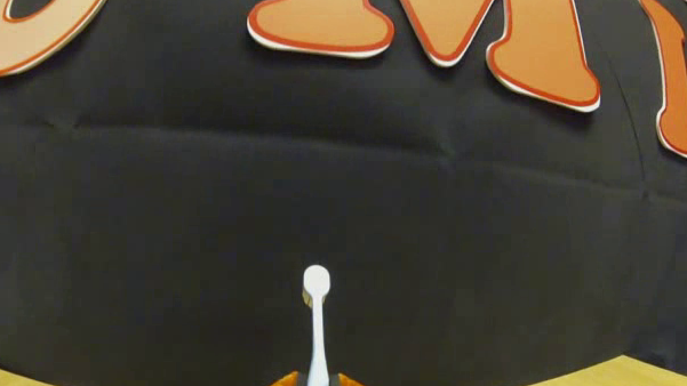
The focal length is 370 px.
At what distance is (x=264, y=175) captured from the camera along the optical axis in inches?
11.76

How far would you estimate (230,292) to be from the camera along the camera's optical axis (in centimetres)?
30.0

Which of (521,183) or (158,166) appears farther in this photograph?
(521,183)

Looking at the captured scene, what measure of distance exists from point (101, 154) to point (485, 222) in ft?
1.207

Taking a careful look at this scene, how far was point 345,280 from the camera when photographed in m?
0.319

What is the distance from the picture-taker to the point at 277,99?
0.296 m

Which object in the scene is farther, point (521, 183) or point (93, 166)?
point (521, 183)

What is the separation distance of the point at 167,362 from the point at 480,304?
32.9cm

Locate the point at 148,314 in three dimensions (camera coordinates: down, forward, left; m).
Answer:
(0.126, 0.286, 0.180)

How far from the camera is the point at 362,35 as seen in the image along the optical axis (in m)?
0.300

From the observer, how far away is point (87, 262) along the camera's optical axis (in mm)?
271

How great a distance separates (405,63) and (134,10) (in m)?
0.261

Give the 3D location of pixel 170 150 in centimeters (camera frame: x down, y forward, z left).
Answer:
(-4.3, 28.2, 14.4)

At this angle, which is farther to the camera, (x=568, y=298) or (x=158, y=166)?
(x=568, y=298)

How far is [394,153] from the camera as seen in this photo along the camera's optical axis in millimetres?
318

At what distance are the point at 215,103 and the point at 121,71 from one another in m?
0.099

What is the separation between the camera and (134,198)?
278 millimetres

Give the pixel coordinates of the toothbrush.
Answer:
[317,367]
